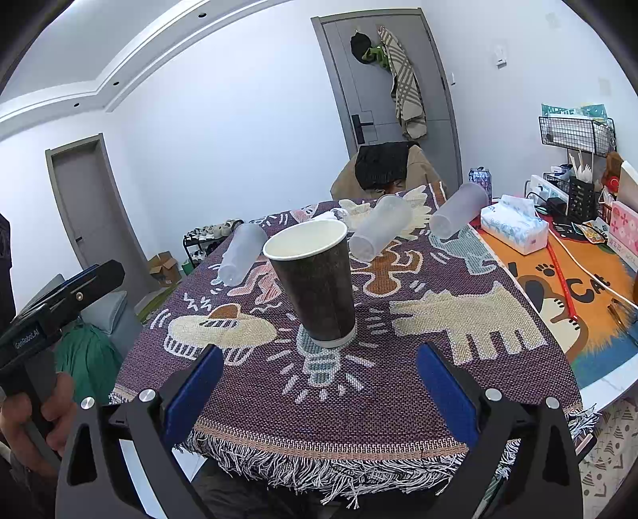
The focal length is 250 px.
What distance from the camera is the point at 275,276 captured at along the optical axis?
48.0 cm

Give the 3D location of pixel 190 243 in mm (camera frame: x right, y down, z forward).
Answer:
(-1216, -288, 2082)

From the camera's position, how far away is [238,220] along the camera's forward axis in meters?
2.097

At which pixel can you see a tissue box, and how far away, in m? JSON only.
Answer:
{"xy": [514, 228], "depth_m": 0.337}

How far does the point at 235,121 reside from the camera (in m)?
1.666

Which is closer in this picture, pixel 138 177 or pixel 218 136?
pixel 218 136

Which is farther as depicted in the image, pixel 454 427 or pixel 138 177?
pixel 138 177

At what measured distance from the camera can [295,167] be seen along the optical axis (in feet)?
6.035

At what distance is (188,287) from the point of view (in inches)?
19.34

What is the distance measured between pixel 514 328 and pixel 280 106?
199.6 centimetres

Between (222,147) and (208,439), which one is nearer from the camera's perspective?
(208,439)

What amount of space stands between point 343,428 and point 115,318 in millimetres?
1659

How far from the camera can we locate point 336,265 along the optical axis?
8.99 inches

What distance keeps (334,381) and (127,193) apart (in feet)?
10.167

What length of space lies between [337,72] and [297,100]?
0.384 metres

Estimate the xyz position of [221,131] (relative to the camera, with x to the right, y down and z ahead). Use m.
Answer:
(-0.827, -1.215, 1.714)

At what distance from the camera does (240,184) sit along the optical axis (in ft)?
6.440

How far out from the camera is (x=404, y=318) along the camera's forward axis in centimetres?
29.5

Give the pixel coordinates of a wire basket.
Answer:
(574,130)
